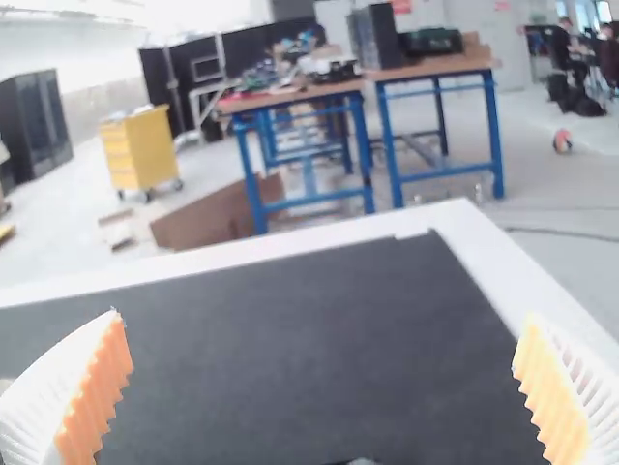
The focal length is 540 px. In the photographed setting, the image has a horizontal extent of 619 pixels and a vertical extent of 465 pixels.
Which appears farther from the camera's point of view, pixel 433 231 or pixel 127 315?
pixel 433 231

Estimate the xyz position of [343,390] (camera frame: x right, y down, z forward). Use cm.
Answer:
(3.1, 16.7, 58.8)

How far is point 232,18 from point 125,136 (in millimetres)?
4326

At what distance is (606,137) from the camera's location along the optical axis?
4759 mm

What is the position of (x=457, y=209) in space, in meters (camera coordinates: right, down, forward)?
(0.302, -0.074, 1.109)

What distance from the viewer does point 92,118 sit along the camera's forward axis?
8462 millimetres

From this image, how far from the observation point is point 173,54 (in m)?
7.595

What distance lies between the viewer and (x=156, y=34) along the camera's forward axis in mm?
8670

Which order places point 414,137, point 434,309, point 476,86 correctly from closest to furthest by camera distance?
point 434,309
point 476,86
point 414,137

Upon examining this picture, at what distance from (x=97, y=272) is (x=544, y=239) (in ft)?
7.903

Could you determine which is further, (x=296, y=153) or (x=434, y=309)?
(x=296, y=153)

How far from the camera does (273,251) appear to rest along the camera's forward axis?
105.3cm

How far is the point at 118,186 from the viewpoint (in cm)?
535.3

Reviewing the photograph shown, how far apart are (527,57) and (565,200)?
18.340 ft

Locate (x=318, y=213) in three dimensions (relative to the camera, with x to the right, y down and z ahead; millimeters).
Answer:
(13, -210, 3700)

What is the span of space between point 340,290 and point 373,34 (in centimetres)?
225.8

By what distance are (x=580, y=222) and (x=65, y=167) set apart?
28.568 feet

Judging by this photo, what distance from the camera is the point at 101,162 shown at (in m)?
8.288

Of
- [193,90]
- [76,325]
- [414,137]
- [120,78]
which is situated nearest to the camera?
[76,325]

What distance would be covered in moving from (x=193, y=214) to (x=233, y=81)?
5111mm

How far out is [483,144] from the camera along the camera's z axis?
4.851 metres

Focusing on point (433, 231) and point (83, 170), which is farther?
point (83, 170)

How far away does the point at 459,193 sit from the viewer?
3.722 m
